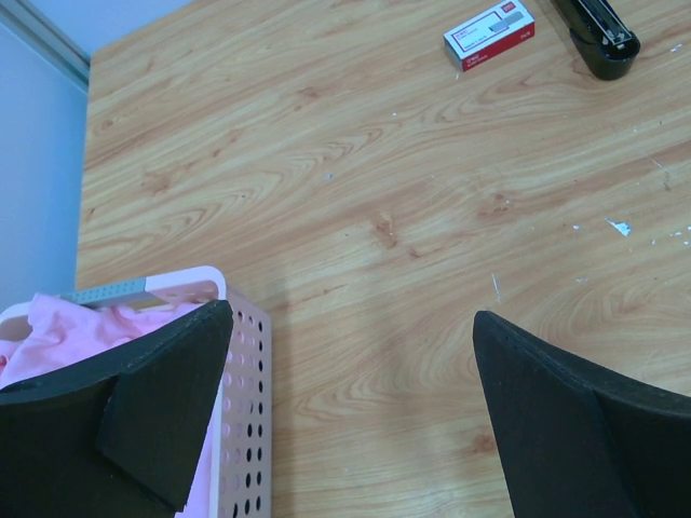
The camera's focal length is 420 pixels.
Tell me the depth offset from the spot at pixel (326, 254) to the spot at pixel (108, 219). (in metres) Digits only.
0.099
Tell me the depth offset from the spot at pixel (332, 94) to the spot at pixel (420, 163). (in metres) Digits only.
-0.058
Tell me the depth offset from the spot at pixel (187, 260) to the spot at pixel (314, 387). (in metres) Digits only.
-0.081
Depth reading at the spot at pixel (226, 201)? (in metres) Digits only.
0.409
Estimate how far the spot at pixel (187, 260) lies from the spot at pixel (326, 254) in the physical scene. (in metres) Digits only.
0.141
